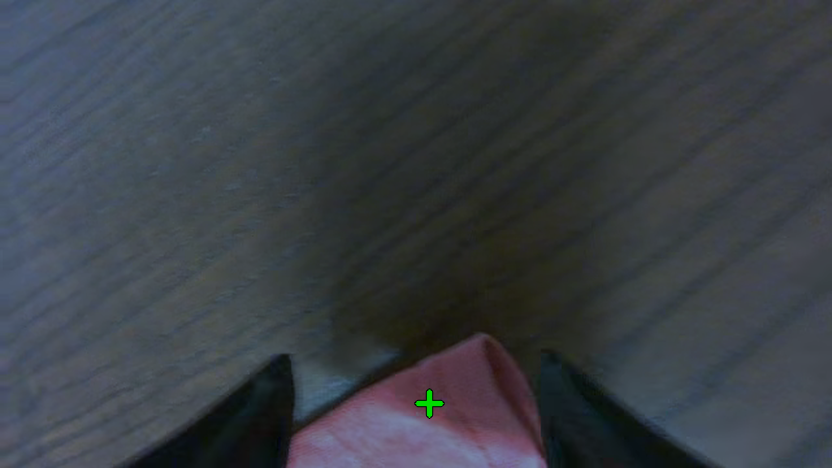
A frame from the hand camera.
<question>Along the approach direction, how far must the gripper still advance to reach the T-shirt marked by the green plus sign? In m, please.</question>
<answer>0.005m</answer>
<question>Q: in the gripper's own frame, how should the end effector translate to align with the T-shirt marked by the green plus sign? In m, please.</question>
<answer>0.004m to the right and 0.011m down</answer>
